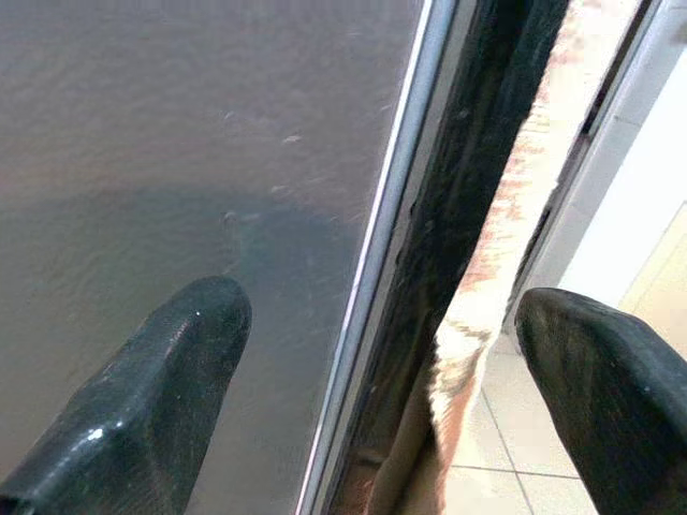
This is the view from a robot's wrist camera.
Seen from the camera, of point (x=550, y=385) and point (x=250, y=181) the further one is point (x=250, y=181).
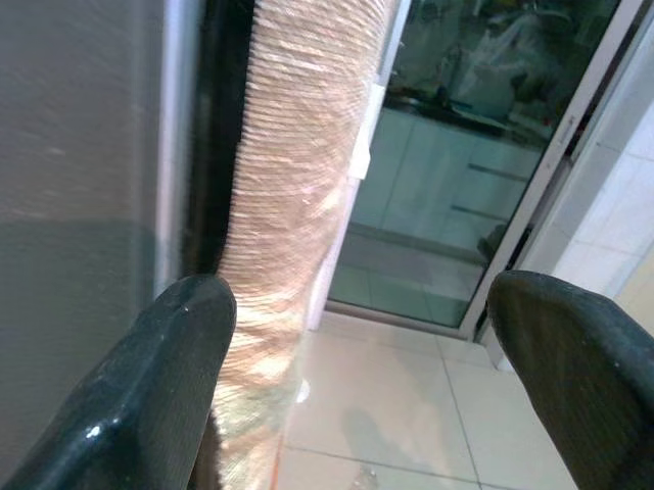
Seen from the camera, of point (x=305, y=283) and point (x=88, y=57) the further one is point (x=305, y=283).
